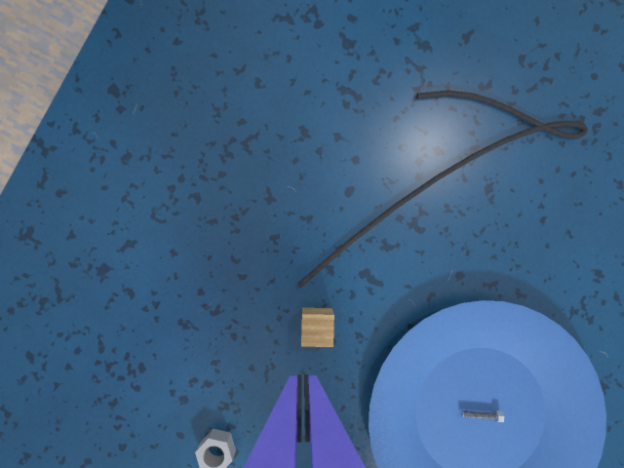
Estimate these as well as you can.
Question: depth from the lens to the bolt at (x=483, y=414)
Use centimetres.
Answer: Approximately 26.7 cm.

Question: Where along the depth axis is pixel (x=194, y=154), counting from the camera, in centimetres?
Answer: Approximately 27.6 cm.

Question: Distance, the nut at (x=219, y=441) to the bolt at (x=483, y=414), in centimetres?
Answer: Approximately 21.0 cm.

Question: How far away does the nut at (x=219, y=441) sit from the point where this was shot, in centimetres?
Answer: Approximately 25.9 cm.

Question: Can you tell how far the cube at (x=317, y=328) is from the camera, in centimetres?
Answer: Approximately 25.1 cm.

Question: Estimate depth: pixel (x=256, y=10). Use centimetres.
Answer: Approximately 27.9 cm.

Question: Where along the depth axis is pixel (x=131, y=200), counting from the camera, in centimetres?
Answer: Approximately 27.4 cm.

